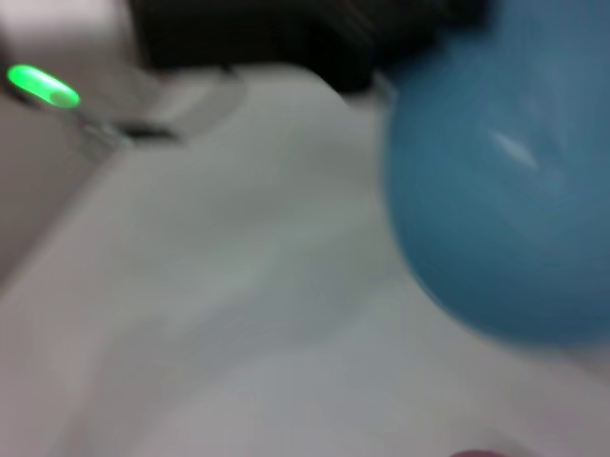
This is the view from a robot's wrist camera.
Operator: Find the depth of the spot at pixel (229, 153). [centimetres]
Robot: roughly 51.1 cm
Operator: From this vantage point, how far off is the spot at pixel (358, 265)? [centimetres]
Robot: roughly 37.3 cm
Operator: Determine the distance from the spot at pixel (132, 183) to the spot at pixel (316, 249). [centimetres]
Robot: roughly 25.4 cm
